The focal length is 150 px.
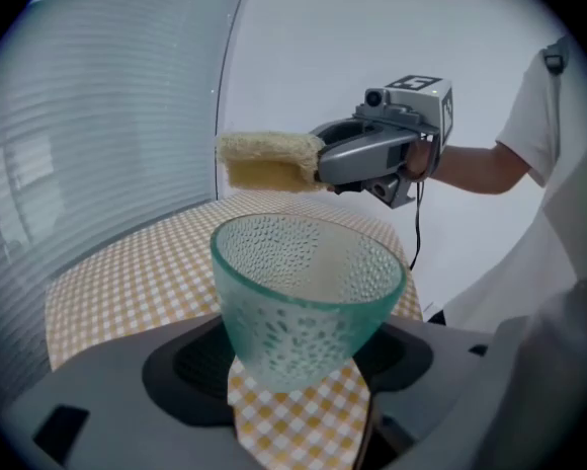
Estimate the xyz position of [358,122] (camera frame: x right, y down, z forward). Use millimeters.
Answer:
(68, -116, 131)

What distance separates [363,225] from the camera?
466 millimetres

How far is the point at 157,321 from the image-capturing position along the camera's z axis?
132 millimetres

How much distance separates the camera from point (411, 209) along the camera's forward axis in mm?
498

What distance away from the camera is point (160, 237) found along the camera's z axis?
10.55 inches

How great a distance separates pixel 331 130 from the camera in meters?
0.132

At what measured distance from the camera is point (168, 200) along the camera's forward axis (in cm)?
35.3

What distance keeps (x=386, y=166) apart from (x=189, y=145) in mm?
487

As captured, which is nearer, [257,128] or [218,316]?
[218,316]

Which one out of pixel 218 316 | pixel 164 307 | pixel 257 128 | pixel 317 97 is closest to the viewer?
pixel 218 316

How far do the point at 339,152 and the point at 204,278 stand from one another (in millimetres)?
234

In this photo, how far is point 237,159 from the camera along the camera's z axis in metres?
0.085

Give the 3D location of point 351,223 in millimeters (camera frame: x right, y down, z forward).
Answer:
(182, -37, 464)

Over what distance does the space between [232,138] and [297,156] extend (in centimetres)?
4.0

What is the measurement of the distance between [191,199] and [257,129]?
369 millimetres

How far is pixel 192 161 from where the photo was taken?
0.381 meters

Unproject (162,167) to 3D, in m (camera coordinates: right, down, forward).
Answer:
(-0.340, -0.179, 0.304)

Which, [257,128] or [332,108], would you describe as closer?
[332,108]

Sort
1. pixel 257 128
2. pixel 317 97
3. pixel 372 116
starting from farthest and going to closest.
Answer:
pixel 257 128 → pixel 317 97 → pixel 372 116

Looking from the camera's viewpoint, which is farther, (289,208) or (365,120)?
(289,208)

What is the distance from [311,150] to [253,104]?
581 millimetres

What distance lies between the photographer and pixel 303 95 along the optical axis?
1.382 feet

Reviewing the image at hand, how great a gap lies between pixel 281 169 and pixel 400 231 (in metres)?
0.628
